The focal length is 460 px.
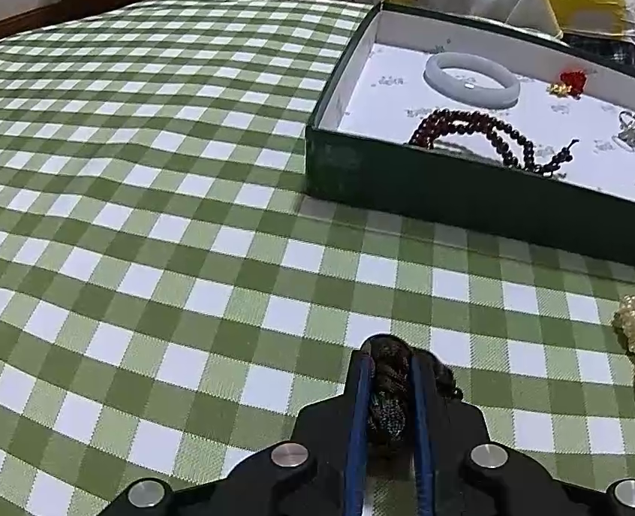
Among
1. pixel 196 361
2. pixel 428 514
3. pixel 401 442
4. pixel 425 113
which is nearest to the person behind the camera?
pixel 428 514

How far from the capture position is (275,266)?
0.571 ft

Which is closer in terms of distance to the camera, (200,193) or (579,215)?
(579,215)

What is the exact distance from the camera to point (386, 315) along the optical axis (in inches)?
6.34

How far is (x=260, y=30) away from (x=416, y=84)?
14.2cm

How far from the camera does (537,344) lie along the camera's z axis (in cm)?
15.3

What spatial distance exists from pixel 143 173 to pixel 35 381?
111 millimetres

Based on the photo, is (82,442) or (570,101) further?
(570,101)

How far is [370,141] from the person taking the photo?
0.172 meters

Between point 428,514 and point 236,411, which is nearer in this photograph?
point 428,514

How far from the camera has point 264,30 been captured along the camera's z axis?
1.115 ft

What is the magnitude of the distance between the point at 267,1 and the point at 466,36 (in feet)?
0.622

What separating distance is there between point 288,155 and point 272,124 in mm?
30

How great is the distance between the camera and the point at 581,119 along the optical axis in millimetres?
279

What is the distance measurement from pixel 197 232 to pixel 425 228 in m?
0.095

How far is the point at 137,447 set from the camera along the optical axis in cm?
12.2

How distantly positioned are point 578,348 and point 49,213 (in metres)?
0.231

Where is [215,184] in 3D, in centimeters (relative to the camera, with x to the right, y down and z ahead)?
(-4.7, -3.3, 20.4)

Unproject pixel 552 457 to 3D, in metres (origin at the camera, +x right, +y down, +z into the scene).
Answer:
(0.072, 0.064, 0.123)

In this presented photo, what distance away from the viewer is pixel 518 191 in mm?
171

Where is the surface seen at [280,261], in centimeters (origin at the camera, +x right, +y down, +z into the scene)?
(-1.4, 0.1, 17.5)

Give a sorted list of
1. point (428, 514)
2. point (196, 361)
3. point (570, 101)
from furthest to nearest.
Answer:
point (570, 101), point (196, 361), point (428, 514)

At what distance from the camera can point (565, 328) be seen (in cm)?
15.9
